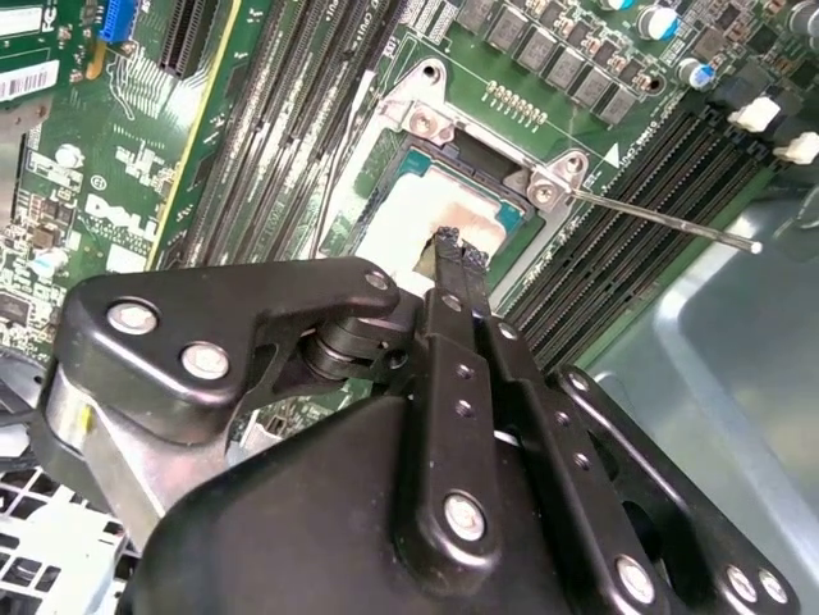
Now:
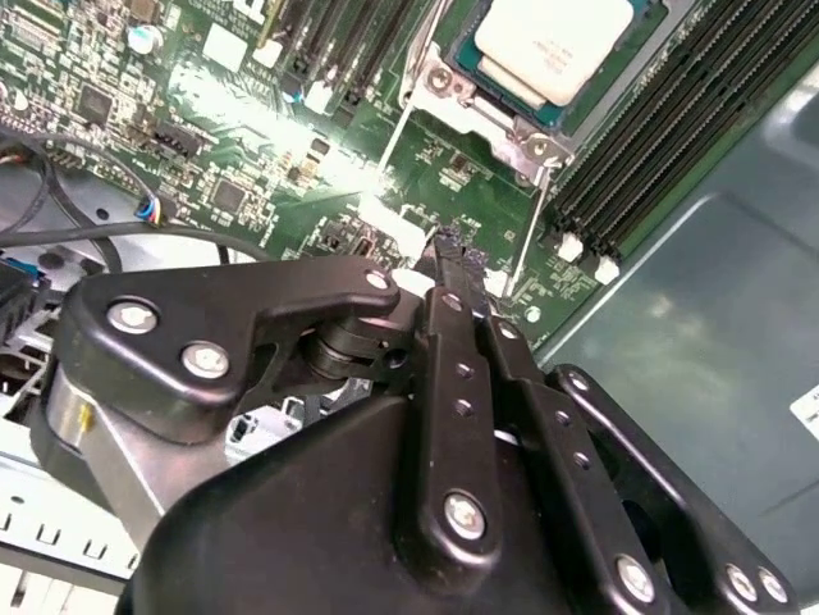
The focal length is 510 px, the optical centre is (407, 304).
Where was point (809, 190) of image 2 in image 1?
[678, 406]
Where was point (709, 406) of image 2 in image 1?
out of view
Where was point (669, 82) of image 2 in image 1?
[556, 279]
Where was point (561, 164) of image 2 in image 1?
hidden
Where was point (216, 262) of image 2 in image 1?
hidden
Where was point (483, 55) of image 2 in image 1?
hidden
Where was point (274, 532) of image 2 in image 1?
on the gripper
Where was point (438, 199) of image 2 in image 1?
hidden
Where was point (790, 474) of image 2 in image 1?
out of view
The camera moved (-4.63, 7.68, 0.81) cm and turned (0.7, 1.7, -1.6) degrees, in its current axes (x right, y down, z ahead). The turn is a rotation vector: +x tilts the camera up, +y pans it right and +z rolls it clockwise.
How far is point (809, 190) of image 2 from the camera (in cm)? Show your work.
In image 1: (678, 406)
Lens distortion: small
Corrected for the turn = (678, 406) rotated by (-0.7, -1.7, 1.6) degrees = (657, 418)
Shift in y = 418 - 190 = 228 px
Pixels from centre = 418 - 304 = 114 px
Depth = (focal length · move down - pixels from centre · move ahead) / shift = (510 · 7.68 - 114 · 0.81) / 228 = (3916.8 - 92.34) / 228 = 3824.46 / 228 = 16.8 cm
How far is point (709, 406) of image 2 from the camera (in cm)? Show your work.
In image 1: out of view, so can't triangulate
Estimated depth ≈ 16.0 cm
